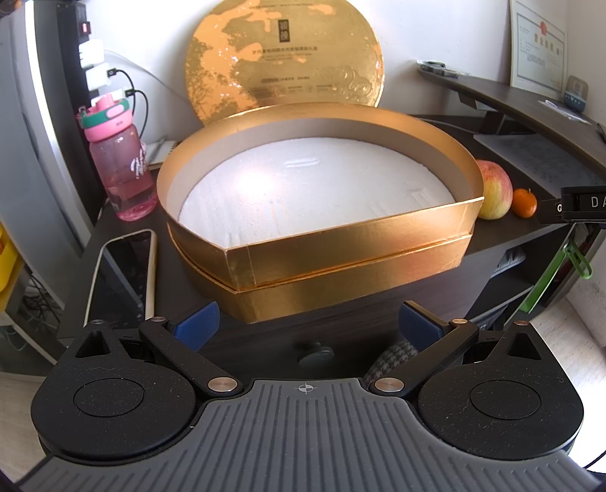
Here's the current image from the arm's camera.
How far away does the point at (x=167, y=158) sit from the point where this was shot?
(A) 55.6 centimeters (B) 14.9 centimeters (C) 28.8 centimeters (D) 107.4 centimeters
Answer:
(C)
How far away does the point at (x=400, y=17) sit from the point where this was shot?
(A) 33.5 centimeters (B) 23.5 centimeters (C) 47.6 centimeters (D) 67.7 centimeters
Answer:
(C)
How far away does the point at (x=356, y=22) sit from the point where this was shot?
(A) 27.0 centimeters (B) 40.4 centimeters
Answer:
(B)
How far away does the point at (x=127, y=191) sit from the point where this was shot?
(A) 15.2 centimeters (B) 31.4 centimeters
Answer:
(B)
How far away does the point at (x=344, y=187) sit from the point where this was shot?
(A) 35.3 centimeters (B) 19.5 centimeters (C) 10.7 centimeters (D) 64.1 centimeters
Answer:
(A)
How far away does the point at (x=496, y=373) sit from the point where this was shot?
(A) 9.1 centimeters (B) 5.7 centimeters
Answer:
(B)
